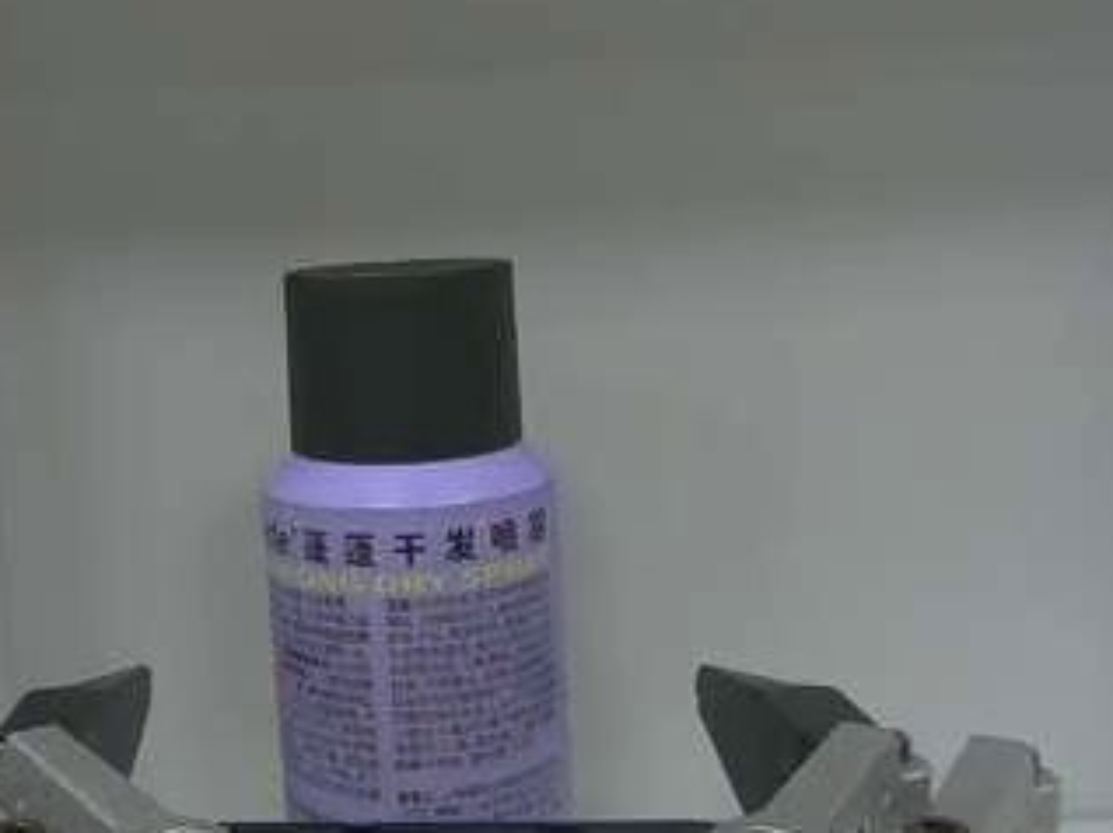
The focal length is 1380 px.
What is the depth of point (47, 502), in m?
0.270
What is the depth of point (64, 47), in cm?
25.8
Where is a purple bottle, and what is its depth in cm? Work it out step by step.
Position in the image: (411, 505)
Endpoints: (268, 551), (555, 536)
Span in pixels = sqrt((555 - 268)^2 + (551 - 536)^2) = 287 px
Real span: about 4.1 cm
Depth = focal length * real span / span in pixels = 1380 * 4.1 / 287 = 19.7 cm
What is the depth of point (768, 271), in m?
0.261
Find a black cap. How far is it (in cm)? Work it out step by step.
Position in the image: (404, 348)
Endpoints: (288, 367), (515, 356)
Span in pixels = sqrt((515 - 288)^2 + (367 - 356)^2) = 227 px
Real span: about 3.2 cm
Depth = focal length * real span / span in pixels = 1380 * 3.2 / 227 = 19.5 cm
